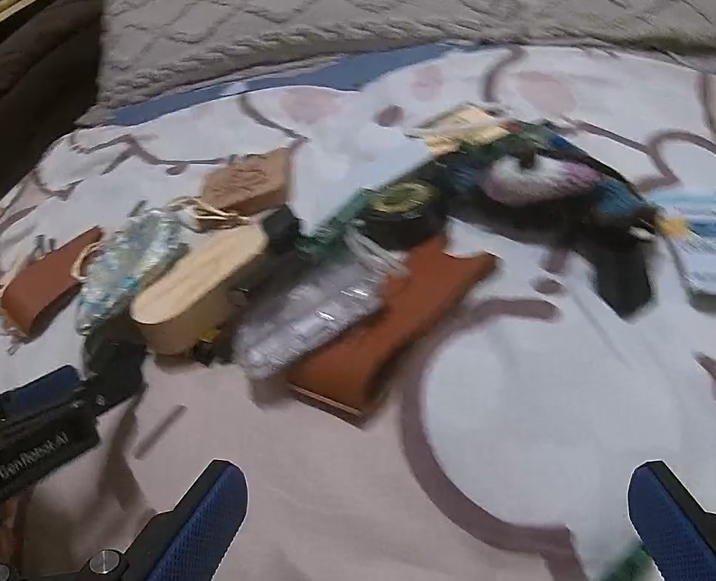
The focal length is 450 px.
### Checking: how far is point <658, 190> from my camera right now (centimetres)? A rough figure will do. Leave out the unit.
22

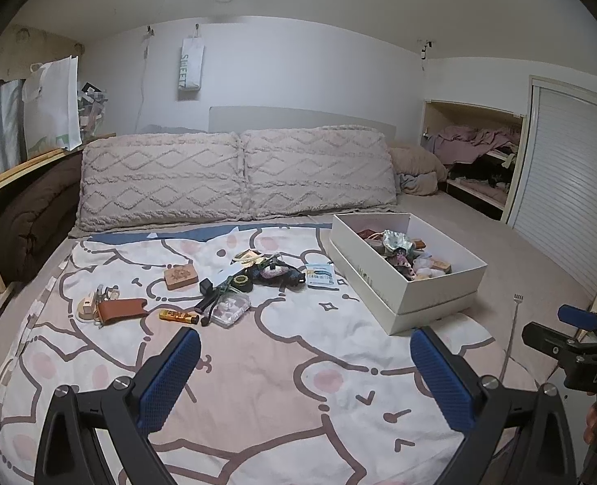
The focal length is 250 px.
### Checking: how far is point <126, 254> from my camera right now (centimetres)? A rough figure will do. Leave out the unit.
55

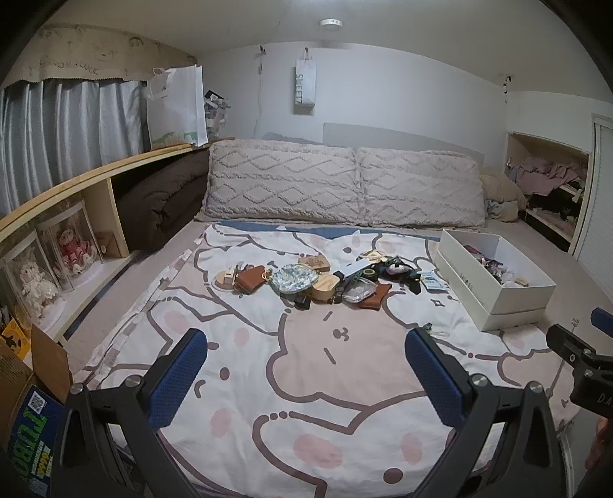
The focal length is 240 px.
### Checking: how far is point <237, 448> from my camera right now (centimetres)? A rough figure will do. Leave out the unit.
22

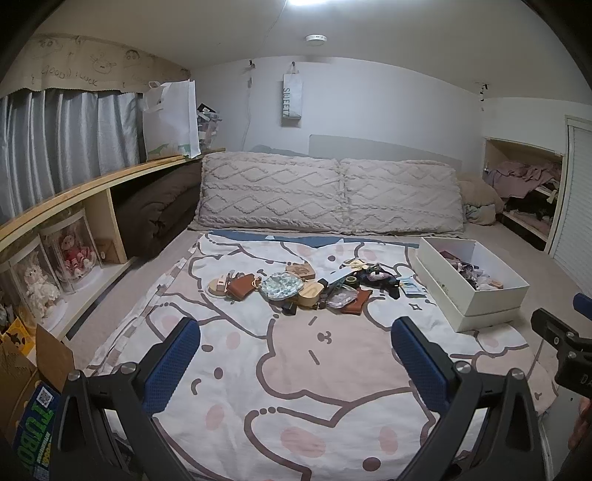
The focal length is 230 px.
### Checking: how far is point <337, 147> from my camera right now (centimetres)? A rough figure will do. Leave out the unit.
132

